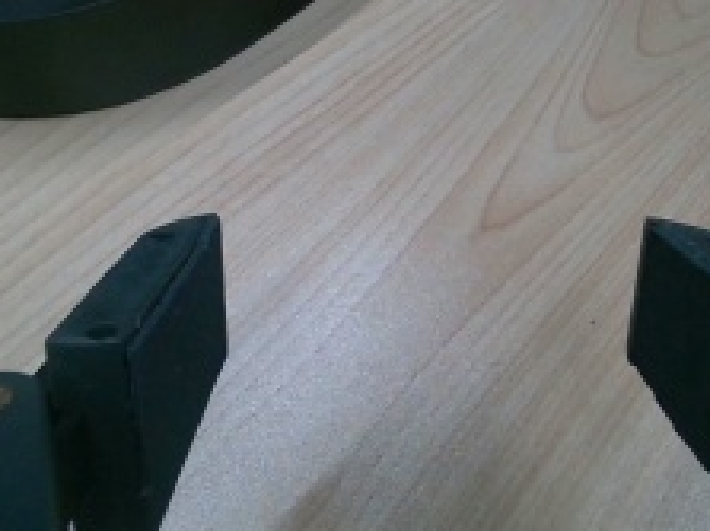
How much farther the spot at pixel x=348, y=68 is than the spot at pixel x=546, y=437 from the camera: 2.4 inches.
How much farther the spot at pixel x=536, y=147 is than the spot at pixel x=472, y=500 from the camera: 1.7 inches.
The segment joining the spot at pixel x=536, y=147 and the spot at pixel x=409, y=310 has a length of 2.2 inches.
